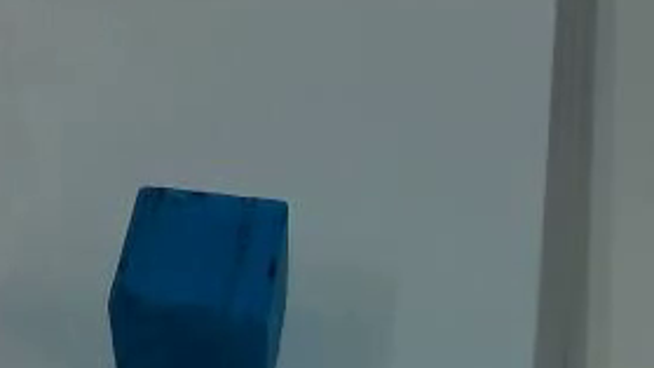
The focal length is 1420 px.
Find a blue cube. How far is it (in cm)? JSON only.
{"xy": [200, 282], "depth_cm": 43.7}
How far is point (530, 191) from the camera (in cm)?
53.5
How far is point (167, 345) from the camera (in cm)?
44.7
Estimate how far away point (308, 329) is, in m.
0.492
